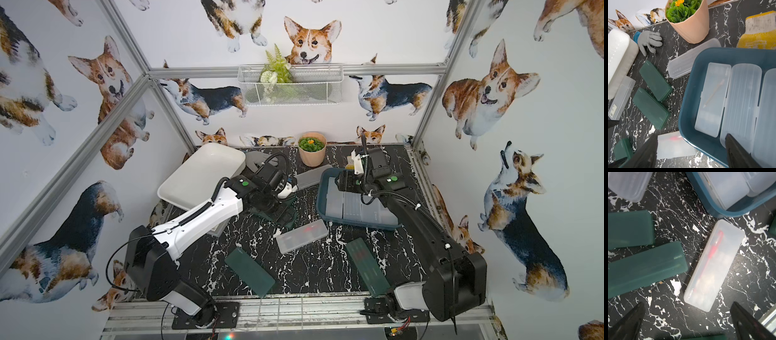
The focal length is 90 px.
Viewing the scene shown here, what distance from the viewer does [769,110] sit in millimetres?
221

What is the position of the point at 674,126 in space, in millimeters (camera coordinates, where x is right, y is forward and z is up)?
(-63, 345, -145)

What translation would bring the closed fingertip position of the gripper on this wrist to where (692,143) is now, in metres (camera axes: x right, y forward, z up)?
(0.002, 0.141, -0.089)

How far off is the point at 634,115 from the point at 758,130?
1.556 feet

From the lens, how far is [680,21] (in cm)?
28.9

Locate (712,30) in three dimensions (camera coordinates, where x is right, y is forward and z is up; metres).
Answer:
(0.080, 0.365, 0.191)

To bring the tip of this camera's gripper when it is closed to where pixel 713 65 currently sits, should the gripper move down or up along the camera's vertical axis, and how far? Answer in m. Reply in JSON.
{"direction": "up", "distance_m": 0.100}

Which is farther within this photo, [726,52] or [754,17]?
[754,17]

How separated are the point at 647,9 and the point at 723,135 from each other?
630 mm

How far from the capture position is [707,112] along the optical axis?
0.864 feet

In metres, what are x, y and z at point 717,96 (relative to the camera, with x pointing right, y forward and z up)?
(0.072, 0.264, -0.034)

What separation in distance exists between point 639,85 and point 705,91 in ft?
1.155

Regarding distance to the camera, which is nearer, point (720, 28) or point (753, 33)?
point (753, 33)

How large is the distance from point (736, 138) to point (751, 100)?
98mm

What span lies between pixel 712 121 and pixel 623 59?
0.481 meters

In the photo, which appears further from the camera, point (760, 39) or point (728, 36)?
point (728, 36)

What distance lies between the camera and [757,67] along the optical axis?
24.7cm

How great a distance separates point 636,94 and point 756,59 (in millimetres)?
458

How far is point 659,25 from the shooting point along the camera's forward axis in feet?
1.645

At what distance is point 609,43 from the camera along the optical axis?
22.30 inches

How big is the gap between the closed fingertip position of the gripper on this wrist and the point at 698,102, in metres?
0.195

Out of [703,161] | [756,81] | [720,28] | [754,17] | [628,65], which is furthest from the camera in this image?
[628,65]

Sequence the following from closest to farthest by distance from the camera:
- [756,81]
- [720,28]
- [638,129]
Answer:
[756,81] → [720,28] → [638,129]

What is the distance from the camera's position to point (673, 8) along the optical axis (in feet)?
0.936

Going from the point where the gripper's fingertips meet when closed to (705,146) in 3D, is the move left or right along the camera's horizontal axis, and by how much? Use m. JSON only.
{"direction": "right", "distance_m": 0.035}

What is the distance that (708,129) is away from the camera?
253 mm

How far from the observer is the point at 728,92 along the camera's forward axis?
0.865ft
